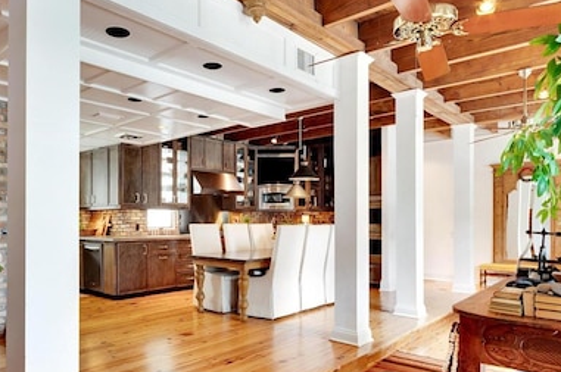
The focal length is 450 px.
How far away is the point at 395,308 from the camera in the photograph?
5.57m

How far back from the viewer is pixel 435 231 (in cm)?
861

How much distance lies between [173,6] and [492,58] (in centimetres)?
365

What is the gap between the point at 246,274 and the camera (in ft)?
16.7

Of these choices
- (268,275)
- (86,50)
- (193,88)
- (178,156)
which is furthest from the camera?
(178,156)

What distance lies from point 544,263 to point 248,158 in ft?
19.5

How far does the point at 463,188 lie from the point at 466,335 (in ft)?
17.3

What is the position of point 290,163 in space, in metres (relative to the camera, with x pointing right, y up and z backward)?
(0.16, 0.43, -9.15)

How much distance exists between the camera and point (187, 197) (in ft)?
25.2

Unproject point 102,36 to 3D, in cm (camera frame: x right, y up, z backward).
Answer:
(-126, 105, -309)

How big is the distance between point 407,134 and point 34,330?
472 cm

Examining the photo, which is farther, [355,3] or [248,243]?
[248,243]

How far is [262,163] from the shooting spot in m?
9.11

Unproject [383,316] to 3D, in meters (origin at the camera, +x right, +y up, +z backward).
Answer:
(1.17, -1.54, -5.36)

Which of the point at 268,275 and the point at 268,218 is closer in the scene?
the point at 268,275

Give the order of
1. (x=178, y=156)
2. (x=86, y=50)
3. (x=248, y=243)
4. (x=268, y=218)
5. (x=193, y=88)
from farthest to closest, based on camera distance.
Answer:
(x=268, y=218) > (x=178, y=156) > (x=248, y=243) > (x=193, y=88) > (x=86, y=50)

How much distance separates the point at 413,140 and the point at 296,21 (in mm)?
2459

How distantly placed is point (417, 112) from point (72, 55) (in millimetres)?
4407

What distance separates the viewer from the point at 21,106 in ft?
5.99

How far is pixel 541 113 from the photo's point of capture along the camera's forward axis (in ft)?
7.78

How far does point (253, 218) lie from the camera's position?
29.7 feet

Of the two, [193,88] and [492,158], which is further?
[492,158]

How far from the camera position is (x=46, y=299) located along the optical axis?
1.83 meters
